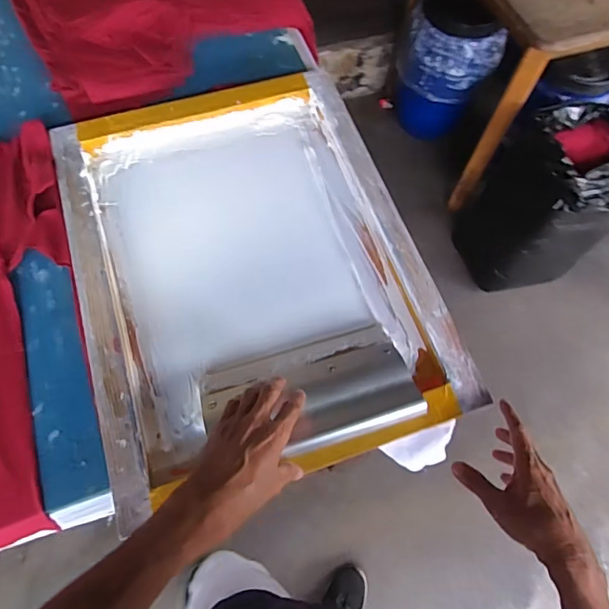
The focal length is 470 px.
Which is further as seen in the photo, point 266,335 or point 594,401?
point 594,401

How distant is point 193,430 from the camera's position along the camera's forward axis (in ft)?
1.917

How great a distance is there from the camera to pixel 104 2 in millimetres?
753

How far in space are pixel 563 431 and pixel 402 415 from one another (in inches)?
49.66

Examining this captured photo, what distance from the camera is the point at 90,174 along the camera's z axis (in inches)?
28.60

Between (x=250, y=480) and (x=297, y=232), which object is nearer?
(x=250, y=480)

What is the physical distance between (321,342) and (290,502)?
91.0cm

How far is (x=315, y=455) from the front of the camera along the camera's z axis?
54.5 cm

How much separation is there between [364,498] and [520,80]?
1.282m

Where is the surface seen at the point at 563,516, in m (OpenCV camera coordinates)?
(0.254, 0.208, 0.459)

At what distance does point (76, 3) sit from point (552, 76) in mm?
1469

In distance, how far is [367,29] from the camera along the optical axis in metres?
2.342

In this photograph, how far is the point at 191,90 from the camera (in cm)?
82.1

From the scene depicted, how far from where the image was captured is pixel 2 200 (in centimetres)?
70.6

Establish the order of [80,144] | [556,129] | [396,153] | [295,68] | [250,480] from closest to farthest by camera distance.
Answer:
[250,480], [80,144], [295,68], [556,129], [396,153]

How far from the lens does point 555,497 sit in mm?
477

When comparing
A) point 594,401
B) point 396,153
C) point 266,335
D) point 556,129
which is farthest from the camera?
point 396,153

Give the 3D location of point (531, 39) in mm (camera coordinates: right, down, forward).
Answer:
(567, -662, 1166)

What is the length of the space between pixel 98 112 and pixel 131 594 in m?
0.725

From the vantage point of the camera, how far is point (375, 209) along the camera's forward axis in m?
0.687

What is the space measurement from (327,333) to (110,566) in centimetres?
36.7

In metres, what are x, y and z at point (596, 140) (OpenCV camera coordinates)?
(0.850, -0.479, 1.362)

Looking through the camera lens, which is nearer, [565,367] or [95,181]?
[95,181]
